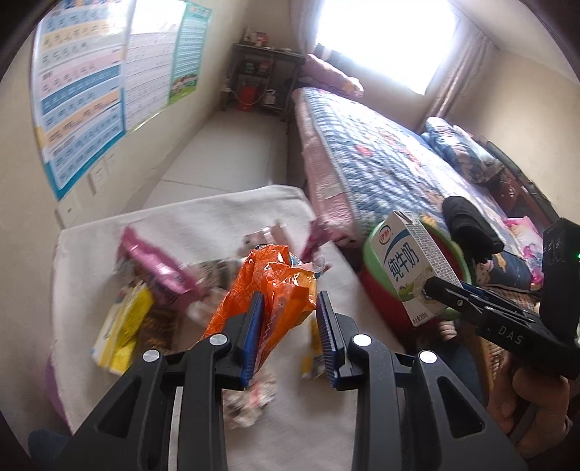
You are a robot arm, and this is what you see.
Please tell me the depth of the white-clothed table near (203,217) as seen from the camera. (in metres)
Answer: Estimated at 0.385 m.
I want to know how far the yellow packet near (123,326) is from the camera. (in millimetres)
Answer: About 189 mm from the camera.
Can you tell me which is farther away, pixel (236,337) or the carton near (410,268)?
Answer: The carton near (410,268) is farther.
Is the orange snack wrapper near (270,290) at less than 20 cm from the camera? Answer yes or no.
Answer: yes
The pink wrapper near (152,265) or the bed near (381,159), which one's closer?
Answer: It looks like the pink wrapper is nearer.
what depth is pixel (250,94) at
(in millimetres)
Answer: Roughly 1828 mm from the viewpoint.
